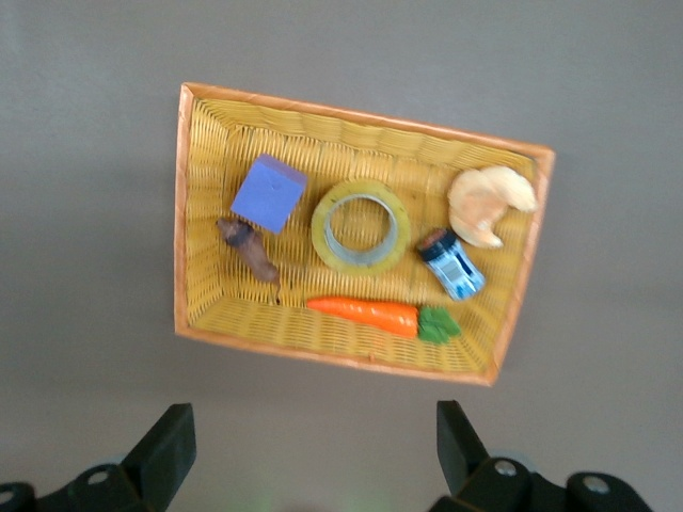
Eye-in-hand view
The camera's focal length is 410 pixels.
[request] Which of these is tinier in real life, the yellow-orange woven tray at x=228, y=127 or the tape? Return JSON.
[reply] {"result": "tape"}
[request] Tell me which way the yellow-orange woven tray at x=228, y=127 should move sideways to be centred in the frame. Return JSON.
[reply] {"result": "right"}
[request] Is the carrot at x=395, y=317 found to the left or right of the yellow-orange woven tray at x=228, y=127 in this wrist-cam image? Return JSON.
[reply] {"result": "right"}
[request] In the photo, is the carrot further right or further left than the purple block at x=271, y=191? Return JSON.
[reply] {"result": "right"}
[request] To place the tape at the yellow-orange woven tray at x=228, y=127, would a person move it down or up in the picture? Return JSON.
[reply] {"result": "up"}
